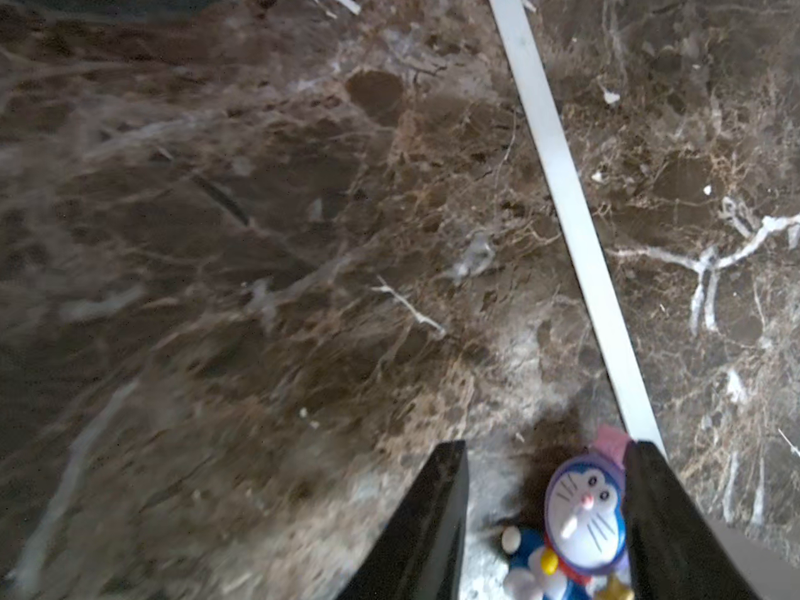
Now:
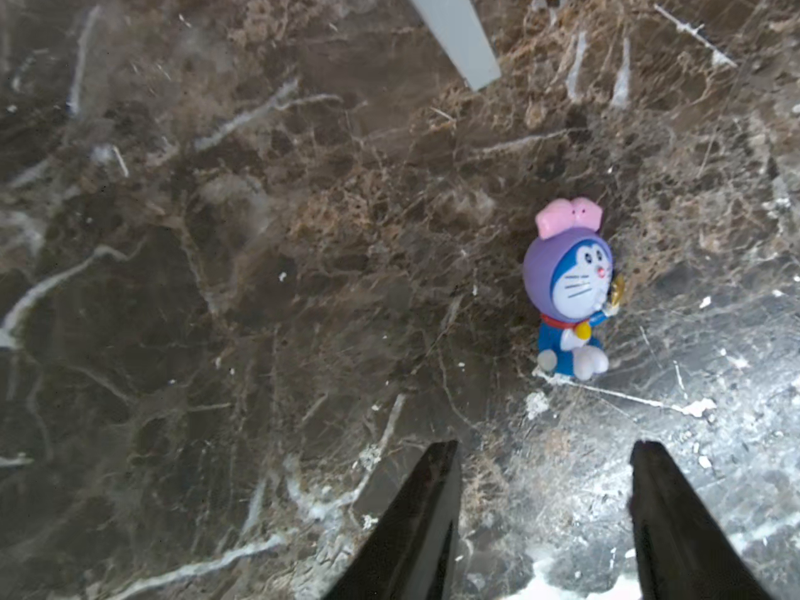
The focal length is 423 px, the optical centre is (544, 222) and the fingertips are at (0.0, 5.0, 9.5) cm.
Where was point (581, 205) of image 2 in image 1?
out of view
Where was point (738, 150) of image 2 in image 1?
out of view
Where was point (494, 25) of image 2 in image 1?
[673, 442]
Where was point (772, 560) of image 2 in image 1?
out of view
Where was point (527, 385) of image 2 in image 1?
out of view
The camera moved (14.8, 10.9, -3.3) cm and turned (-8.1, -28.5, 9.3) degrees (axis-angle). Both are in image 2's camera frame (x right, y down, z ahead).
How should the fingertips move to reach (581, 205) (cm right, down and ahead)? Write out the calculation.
In image 1: out of view, so can't triangulate
Depth by eye ≈ 13.1 cm
Right of the camera = (x - centre x) × depth / focal length = (581 - 544) × 13.1 / 423 = 1.1 cm
Down from the camera = (y - centre y) × depth / focal length = (205 - 222) × 13.1 / 423 = -0.5 cm
Offset = (right, down, depth) - fingertips = (1.1, -0.5, 13.1) - (0.0, 5.0, 9.5) = (1.1, -5.5, 3.6) cm
Between the fingers? no
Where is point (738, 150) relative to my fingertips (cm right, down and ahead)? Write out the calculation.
In image 1: out of view, so can't triangulate
Depth by eye ≈ 14.6 cm
Right of the camera ≈ 6.7 cm
Down from the camera ≈ -2.3 cm
Offset = (right, down, depth) - fingertips = (6.7, -2.3, 14.6) - (0.0, 5.0, 9.5) = (6.7, -7.3, 5.1) cm
Between the fingers? no
